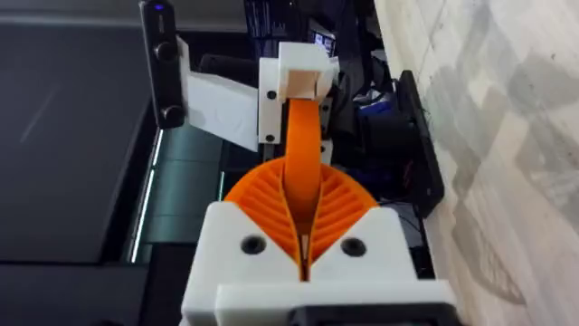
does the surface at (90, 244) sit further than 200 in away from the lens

No

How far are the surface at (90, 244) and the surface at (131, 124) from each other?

About 110.9 cm

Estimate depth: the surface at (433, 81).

About 39.7 cm

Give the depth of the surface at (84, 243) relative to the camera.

About 223.3 cm

